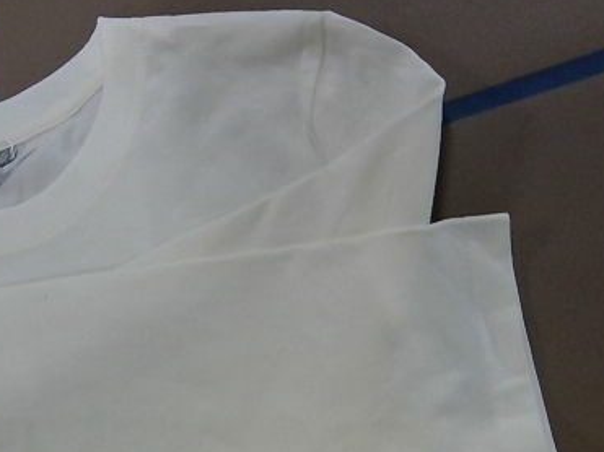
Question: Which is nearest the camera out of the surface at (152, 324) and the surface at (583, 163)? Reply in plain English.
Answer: I'd say the surface at (583, 163).

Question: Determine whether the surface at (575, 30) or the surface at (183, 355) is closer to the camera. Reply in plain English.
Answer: The closer one is the surface at (575, 30).

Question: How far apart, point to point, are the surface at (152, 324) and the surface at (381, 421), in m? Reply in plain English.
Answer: ~0.13 m

